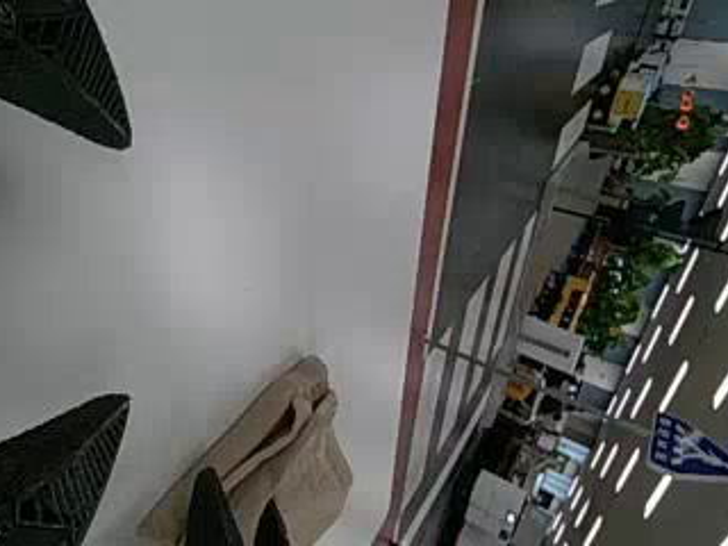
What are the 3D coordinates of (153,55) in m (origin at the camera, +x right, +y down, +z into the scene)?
(-0.094, -0.097, 0.211)

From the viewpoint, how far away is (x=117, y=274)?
0.755 feet

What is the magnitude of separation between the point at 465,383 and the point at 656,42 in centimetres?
769.6

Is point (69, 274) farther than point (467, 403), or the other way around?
point (467, 403)

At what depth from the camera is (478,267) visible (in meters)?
4.414

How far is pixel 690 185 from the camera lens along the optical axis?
30.181 feet

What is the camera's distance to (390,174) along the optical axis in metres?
0.462

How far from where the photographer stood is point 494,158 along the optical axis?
3805 millimetres

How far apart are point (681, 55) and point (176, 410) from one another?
37.239ft

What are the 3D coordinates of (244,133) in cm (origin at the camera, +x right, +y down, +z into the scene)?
(-6.9, -8.0, 27.7)

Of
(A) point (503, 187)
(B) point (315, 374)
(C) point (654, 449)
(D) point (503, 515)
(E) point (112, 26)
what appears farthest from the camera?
(D) point (503, 515)

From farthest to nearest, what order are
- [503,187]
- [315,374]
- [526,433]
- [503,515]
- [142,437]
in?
[526,433], [503,515], [503,187], [315,374], [142,437]

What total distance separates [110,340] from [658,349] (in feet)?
34.317

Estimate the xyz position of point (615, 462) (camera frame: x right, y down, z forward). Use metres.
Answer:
(3.857, 2.935, 7.890)

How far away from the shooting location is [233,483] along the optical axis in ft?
1.130

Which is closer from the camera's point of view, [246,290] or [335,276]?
[246,290]

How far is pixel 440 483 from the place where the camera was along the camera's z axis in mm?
6194

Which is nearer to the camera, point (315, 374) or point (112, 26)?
point (112, 26)

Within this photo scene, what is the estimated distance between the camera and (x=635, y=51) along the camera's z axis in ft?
28.275

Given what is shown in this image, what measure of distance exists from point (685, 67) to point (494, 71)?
8.120m

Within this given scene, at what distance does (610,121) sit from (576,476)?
236.98 inches

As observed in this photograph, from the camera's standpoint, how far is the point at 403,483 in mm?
4540

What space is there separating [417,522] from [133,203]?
20.466ft
